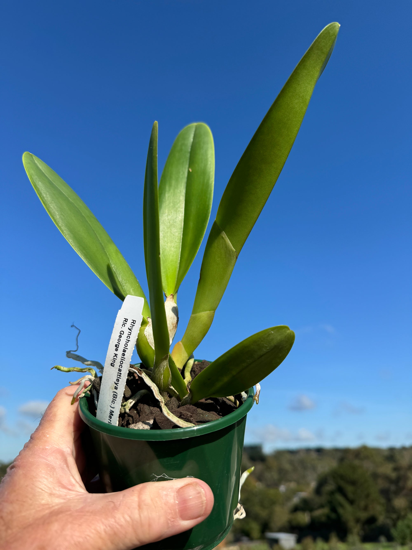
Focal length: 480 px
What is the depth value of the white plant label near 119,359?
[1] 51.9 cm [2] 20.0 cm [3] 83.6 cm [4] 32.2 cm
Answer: 4
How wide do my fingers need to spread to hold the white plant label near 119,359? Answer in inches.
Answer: 0.6 in
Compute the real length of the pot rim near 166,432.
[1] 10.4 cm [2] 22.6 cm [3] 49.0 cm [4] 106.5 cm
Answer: 1
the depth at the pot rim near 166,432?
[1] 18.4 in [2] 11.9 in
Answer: 2
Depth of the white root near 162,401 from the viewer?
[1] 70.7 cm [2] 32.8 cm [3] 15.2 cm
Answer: 2
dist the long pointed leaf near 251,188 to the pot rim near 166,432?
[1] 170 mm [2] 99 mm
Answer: 1
